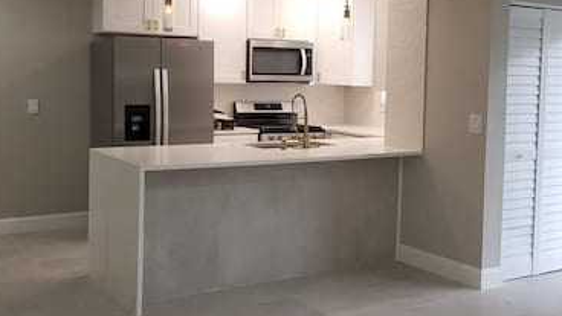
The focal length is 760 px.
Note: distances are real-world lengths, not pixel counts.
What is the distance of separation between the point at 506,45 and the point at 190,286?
2.66m

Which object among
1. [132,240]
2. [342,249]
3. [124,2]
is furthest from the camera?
[124,2]

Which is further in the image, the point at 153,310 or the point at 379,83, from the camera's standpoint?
the point at 379,83

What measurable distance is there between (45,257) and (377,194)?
8.42 ft

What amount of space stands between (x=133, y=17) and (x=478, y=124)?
3263 millimetres

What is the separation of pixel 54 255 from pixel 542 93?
3.87 metres

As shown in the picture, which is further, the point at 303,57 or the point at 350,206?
the point at 303,57

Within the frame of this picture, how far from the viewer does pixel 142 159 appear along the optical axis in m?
4.76

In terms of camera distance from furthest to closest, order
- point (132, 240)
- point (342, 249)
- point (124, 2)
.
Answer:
point (124, 2)
point (342, 249)
point (132, 240)

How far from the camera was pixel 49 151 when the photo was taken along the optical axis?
22.8ft

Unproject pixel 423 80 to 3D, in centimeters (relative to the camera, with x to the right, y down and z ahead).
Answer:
(106, -58, 554)

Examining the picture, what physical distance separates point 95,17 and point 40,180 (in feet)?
4.98

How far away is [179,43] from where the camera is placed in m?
6.81

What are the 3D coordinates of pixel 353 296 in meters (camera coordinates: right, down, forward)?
(0.48, 0.91, 5.01)

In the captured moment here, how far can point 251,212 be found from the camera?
526 cm

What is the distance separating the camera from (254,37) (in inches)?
294

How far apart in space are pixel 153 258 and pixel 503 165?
2425 millimetres

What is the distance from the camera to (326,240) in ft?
18.3

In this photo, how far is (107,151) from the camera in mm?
5137

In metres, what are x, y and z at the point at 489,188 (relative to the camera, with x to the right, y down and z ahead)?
(1.43, 0.21, 5.14)

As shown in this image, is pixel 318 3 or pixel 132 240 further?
pixel 318 3

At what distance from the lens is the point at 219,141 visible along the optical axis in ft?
23.7

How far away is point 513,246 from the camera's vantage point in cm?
539
